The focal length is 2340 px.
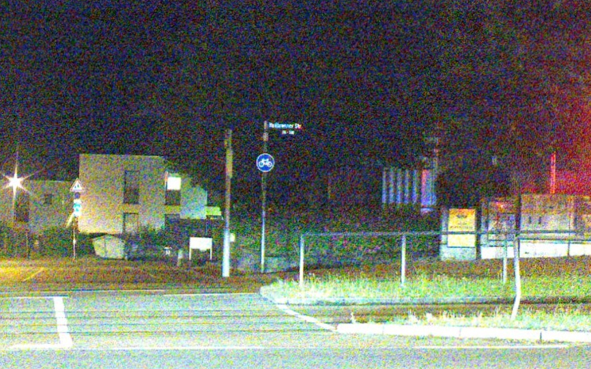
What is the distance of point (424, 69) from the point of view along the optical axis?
191 feet

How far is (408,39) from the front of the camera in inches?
2340

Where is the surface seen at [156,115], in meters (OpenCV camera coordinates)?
(-4.69, -2.32, 79.10)

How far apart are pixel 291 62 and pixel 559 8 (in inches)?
336

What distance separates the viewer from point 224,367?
69.0 feet

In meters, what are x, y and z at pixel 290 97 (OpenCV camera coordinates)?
(-0.13, -2.16, 58.19)

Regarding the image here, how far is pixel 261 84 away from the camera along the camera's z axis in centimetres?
5888

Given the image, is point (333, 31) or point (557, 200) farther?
point (333, 31)

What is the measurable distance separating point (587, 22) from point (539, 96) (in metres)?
3.37

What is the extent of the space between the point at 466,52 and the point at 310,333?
1017 inches

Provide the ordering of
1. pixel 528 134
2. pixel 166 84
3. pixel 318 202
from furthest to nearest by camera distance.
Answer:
pixel 166 84, pixel 318 202, pixel 528 134

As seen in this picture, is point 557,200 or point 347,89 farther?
point 347,89

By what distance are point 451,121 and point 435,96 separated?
381 inches

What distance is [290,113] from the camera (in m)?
58.9

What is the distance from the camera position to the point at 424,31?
174 ft

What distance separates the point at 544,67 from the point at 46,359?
99.7 ft

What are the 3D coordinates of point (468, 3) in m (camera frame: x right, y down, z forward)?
(4.23, -4.42, 57.55)

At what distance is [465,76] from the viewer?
6342 centimetres

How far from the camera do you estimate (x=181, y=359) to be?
22.0 metres

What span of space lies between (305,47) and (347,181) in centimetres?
1490

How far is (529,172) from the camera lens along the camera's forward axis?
63.7 metres

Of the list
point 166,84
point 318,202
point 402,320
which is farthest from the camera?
point 166,84

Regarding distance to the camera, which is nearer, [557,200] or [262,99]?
[557,200]
